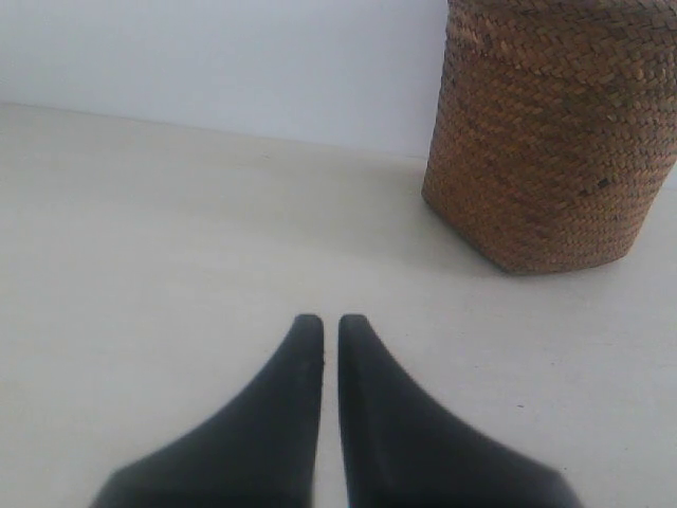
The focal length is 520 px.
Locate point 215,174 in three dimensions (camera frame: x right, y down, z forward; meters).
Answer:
(-0.134, -0.063, 0.578)

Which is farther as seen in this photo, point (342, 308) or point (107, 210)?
point (107, 210)

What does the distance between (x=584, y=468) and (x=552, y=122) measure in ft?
0.807

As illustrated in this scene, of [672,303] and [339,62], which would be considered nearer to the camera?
[672,303]

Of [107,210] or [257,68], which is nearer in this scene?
[107,210]

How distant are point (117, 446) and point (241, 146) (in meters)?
0.419

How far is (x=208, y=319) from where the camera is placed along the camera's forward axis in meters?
0.387

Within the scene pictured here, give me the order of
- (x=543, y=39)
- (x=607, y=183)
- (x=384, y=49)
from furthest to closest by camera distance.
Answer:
(x=384, y=49)
(x=607, y=183)
(x=543, y=39)

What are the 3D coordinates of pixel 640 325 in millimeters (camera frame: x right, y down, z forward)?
(261, 81, 451)

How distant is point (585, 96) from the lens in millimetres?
388

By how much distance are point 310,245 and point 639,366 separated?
0.286 m

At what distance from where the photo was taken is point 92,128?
63.5 cm

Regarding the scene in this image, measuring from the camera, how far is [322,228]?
516 millimetres

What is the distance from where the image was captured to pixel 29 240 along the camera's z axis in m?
0.437

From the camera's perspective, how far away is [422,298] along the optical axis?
1.453 feet

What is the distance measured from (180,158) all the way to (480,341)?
389 mm

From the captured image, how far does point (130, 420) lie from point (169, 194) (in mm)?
272

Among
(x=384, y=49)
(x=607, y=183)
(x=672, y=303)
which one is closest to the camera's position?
(x=607, y=183)

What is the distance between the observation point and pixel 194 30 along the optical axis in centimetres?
59.3

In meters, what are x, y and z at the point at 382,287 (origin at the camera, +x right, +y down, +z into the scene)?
(0.040, 0.049, 0.448)

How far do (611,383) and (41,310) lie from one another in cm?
41.6

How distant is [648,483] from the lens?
32.1 centimetres

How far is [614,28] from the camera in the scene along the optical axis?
35.4 cm
